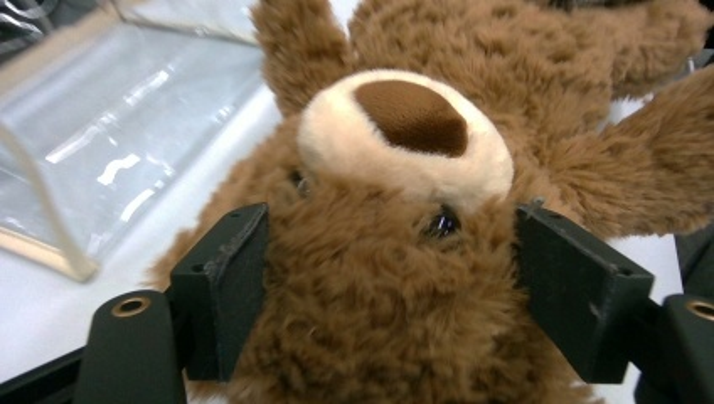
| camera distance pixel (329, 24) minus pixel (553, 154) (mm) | 38 |
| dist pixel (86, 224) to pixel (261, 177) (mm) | 189 |
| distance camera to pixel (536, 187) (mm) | 104 |
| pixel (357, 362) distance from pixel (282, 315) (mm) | 21 |
